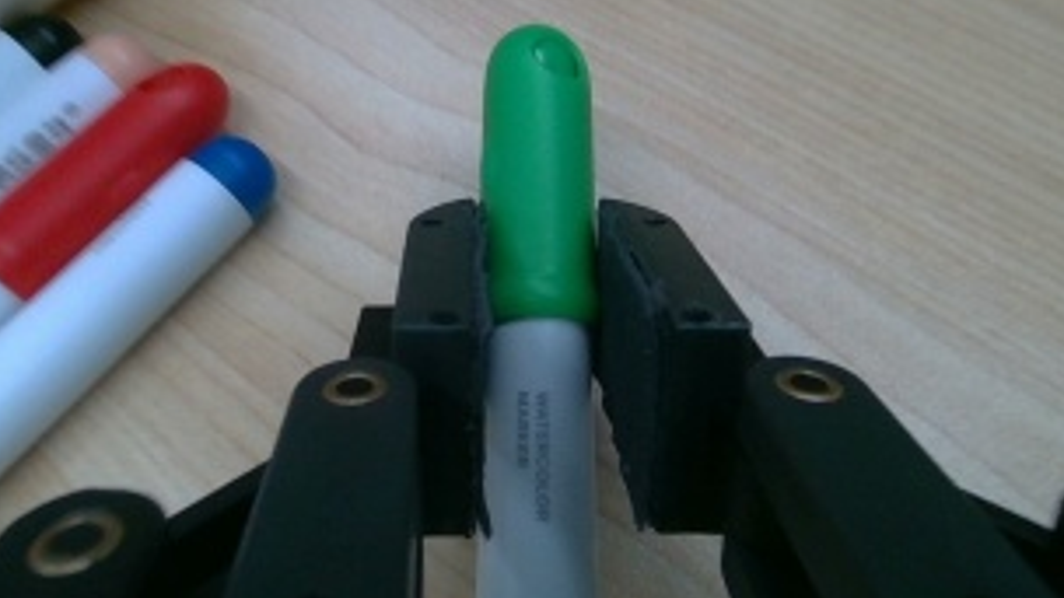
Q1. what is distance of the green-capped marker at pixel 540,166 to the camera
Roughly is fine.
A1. 10 centimetres.

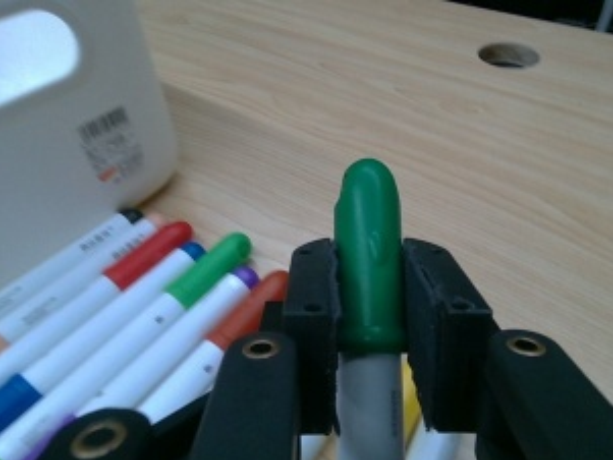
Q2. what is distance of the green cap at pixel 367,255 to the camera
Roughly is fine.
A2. 10 centimetres.

